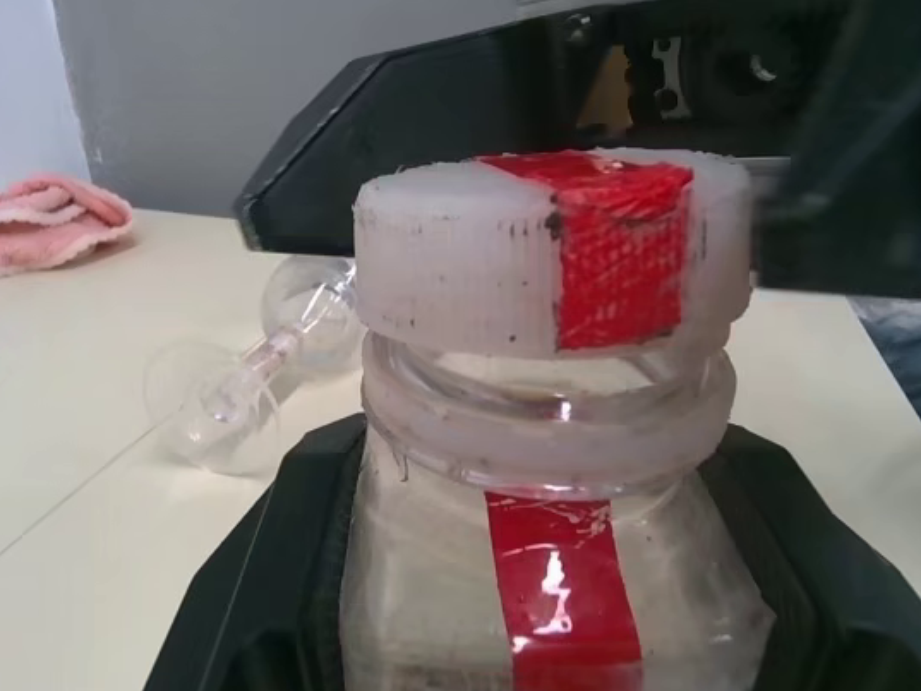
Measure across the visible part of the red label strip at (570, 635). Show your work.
Actual span ≈ 1.1 cm
Edges: (510, 642), (635, 628)
Apparent span = √((635 − 510)² + (642 − 628)²) = 126 px
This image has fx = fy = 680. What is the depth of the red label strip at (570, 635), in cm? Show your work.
Depth = focal length × actual span ÷ apparent span = 680 × 1.1 ÷ 126 = 5.9 cm
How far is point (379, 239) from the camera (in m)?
0.06
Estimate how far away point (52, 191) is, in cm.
55.2
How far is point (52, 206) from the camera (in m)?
0.55
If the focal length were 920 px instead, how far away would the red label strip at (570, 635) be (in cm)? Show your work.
Depth = focal length × actual span ÷ apparent span = 920 × 1.1 ÷ 126 = 8.0 cm
